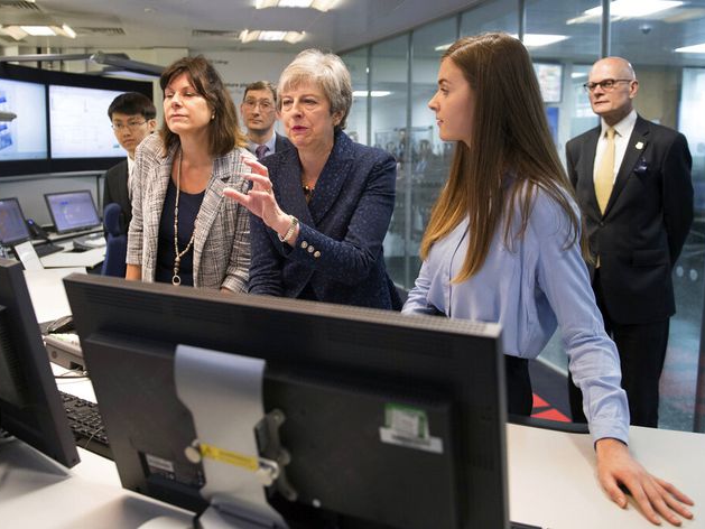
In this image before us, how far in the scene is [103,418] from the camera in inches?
39.9

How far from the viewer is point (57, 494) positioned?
46.9 inches

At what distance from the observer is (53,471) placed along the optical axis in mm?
1274

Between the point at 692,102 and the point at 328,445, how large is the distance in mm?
3454

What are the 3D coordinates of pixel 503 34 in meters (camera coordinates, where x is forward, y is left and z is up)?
(1.42, -0.32, 0.49)

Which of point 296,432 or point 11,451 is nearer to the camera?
point 296,432

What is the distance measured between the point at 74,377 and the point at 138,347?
1.04 meters

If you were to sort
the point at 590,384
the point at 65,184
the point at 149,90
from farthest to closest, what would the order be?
the point at 149,90 → the point at 65,184 → the point at 590,384

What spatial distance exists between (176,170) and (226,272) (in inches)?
14.6

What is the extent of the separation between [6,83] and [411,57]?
4.09 metres

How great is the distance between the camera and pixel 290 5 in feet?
21.6

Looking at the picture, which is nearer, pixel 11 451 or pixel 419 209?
pixel 11 451

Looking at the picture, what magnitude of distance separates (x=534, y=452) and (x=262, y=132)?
3050 mm

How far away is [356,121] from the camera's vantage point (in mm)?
8618

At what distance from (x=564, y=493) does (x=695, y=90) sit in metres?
3.01

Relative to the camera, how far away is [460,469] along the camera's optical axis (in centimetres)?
75

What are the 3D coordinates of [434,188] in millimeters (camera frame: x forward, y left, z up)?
(6953, -854, 791)

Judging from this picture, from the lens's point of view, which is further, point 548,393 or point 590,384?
point 548,393

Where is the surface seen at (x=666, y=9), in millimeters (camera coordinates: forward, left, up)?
(3663, -1722, 1399)

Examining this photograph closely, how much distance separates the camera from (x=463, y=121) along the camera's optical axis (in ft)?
4.60

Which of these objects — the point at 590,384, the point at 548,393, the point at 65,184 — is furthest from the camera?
the point at 65,184

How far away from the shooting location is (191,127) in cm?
209

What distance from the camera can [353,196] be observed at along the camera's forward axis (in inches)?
71.6
